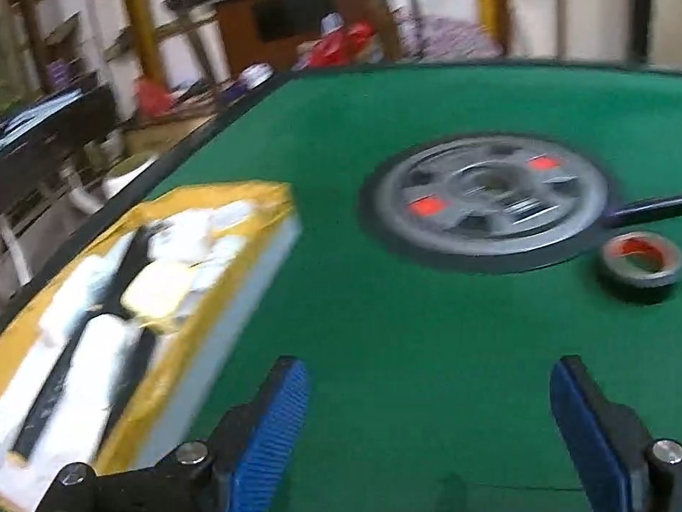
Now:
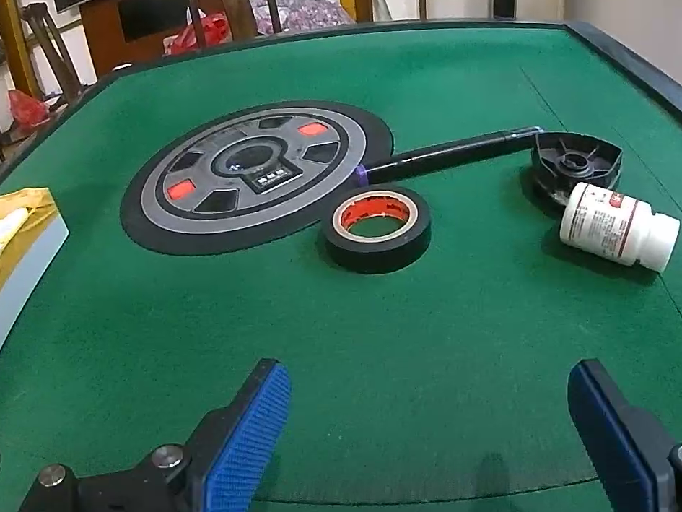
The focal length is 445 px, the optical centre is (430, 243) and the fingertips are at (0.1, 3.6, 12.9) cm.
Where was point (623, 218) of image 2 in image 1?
out of view
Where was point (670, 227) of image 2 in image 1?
out of view
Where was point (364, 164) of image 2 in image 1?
[611, 205]
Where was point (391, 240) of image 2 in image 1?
[660, 278]
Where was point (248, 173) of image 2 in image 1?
[494, 200]
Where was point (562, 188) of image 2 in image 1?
out of view
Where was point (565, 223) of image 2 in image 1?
out of view
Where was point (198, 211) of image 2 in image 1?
[453, 231]
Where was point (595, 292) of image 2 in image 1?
out of view
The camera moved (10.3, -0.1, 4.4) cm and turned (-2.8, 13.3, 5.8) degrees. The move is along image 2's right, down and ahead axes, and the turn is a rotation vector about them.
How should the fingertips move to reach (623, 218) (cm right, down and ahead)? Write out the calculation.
In image 1: out of view, so can't triangulate
Depth ≈ 21.0 cm
Right of the camera ≈ 9.8 cm
Down from the camera ≈ -1.3 cm
From the fingertips = (right, down, depth) - fingertips = (9.8, -1.3, 21.0) - (0.1, 3.6, 12.9) = (9.7, -4.9, 8.1) cm
Between the fingers? no
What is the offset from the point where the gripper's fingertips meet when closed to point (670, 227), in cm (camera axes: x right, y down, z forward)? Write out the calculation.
In image 1: out of view, so can't triangulate
Depth ≈ 20.6 cm
Right of the camera ≈ 12.5 cm
Down from the camera ≈ -0.8 cm
From the fingertips = (right, down, depth) - fingertips = (12.5, -0.8, 20.6) - (0.1, 3.6, 12.9) = (12.4, -4.4, 7.7) cm
Between the fingers? no
